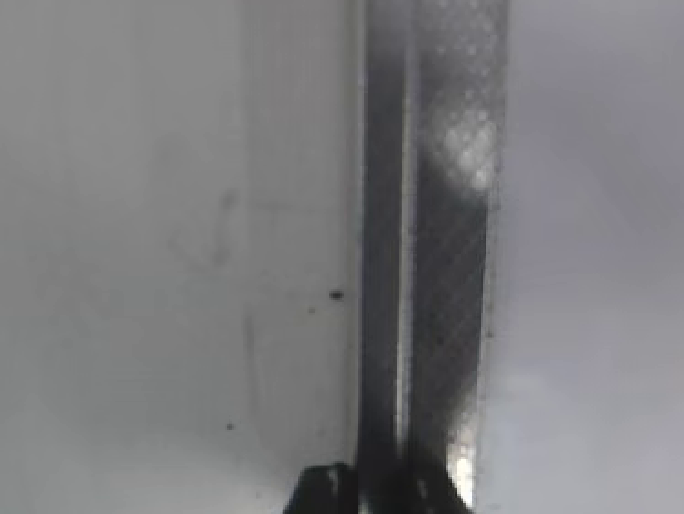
### Work out how far the surface at (147, 10) is from the camera's viewpoint. Give it in cm. A rough figure will do.
Approx. 12cm.

### Work out how far the surface at (469, 317) is from the camera's viewpoint. Give it in cm. A rough figure will do.
Approx. 13cm.

### Work out how far the surface at (474, 50) is from the camera's viewpoint. Give it in cm. A rough figure will do.
Approx. 12cm.

### Work out how far the surface at (125, 331) is from the camera's viewpoint. Give it in cm. A rough figure will do.
Approx. 13cm.

### Work out how far the surface at (269, 236) is from the camera's viewpoint. Give it in cm. A rough figure will do.
Approx. 13cm.

### Work out how far the surface at (286, 492) is from the camera's viewpoint. Give it in cm. A rough figure will do.
Approx. 14cm.

